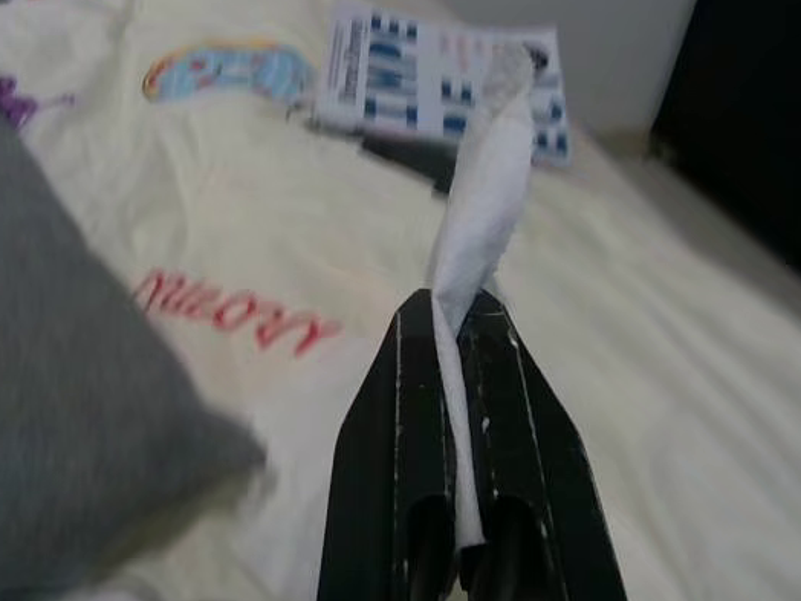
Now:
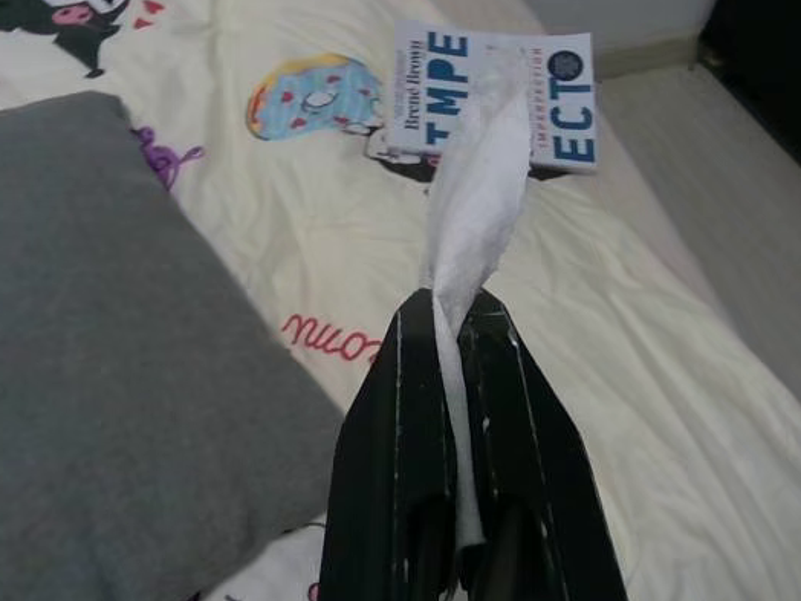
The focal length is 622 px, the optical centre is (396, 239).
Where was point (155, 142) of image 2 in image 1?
[14, 92]
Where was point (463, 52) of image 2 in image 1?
[412, 38]
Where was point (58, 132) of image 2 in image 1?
out of view
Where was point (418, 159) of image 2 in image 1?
[351, 129]
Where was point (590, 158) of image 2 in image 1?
[562, 153]
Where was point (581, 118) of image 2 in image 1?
[549, 113]
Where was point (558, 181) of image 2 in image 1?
hidden
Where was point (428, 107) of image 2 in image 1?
[368, 83]
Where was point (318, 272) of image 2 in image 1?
[201, 228]
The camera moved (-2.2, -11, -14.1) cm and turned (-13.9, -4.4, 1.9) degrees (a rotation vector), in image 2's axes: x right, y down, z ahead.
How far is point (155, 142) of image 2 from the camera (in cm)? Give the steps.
In image 1: (14, 92)
Lens distortion: small
With the camera's turn undone = (14, 92) rotated by (13.9, 4.4, -1.9) degrees = (40, -56)
Parallax in y = -56 - 142 = -198 px
Pixels from centre = -56 - 239 = -295 px
Depth = (focal length · move down - pixels from centre · move ahead) / parallax = (622 · (-11) - (-295) · (-14.1)) / (-198) = (-6842 - 4159.5) / (-198) = -11001.5 / (-198) = 55.6 cm
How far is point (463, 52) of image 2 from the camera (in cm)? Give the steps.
In image 1: (412, 38)
Lens distortion: small
With the camera's turn undone = (412, 38) rotated by (13.9, 4.4, -1.9) degrees = (455, -150)
Parallax in y = -150 - 52 = -202 px
Pixels from centre = -150 - 239 = -389 px
Depth = (focal length · move down - pixels from centre · move ahead) / parallax = (622 · (-11) - (-389) · (-14.1)) / (-202) = (-6842 - 5484.9) / (-202) = -12326.9 / (-202) = 61.0 cm
